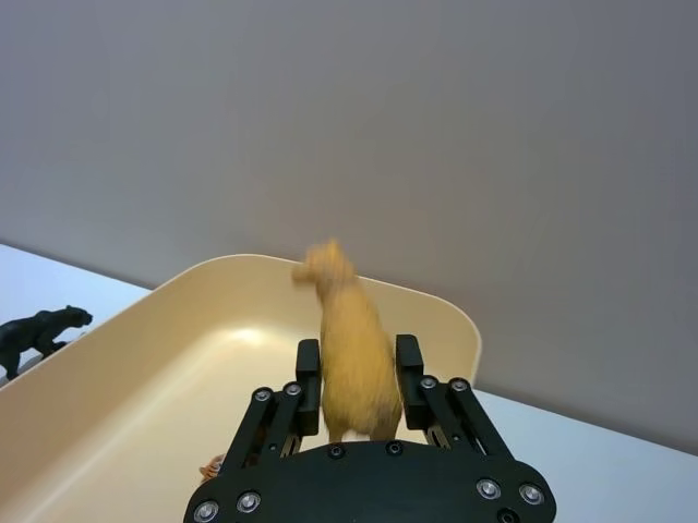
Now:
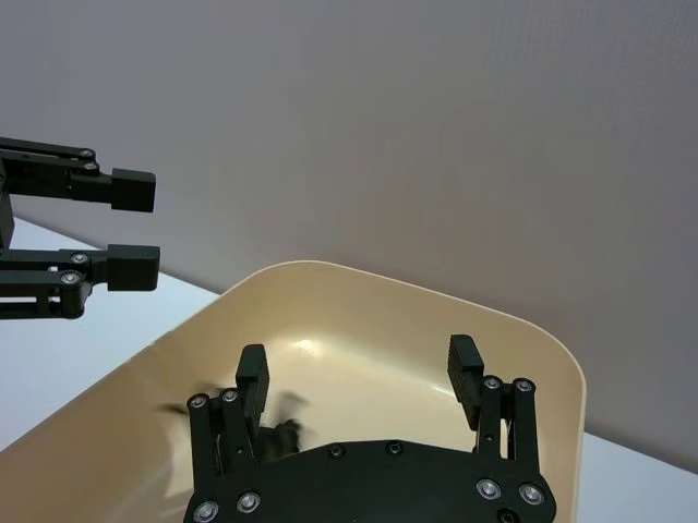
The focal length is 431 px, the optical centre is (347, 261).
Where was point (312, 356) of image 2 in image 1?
[251, 345]
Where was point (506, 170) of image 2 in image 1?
[403, 160]
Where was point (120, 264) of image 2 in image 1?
moved
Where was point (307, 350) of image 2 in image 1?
[245, 339]
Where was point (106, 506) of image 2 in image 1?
[44, 490]
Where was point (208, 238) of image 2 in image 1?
[148, 240]
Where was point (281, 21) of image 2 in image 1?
[200, 33]
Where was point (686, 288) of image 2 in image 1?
[554, 254]
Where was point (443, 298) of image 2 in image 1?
[362, 279]
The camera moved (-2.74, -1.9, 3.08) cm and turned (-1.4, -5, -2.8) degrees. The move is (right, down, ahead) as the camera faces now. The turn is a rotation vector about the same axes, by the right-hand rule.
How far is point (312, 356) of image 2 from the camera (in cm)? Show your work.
Same point in image 1: (251, 345)
Lens distortion: small
With the camera's turn undone = (251, 345) rotated by (1.4, 5, 2.8) degrees = (287, 329)
Parallax in y = 329 − 356 = -27 px
Pixels from centre = 329 − 261 = 68 px
Depth = (focal length × move down − pixels from centre × move ahead) ÷ parallax = (431 × (-1.9) − 68 × 3.08) ÷ (-27) = (-818.9 − 209.44) ÷ (-27) = -1028.34 ÷ (-27) = 38.1 cm
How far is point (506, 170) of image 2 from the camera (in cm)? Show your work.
Same point in image 1: (403, 160)
Lens distortion: small
With the camera's turn undone = (403, 160) rotated by (1.4, 5, 2.8) degrees = (448, 151)
Parallax in x = 448 − 506 = -58 px
Pixels from centre = 448 − 347 = 101 px
Depth = (focal length × move right − pixels from centre × move ahead) ÷ parallax = (431 × (-2.74) − 101 × 3.08) ÷ (-58) = (-1180.94 − 311.08) ÷ (-58) = -1492.02 ÷ (-58) = 25.7 cm
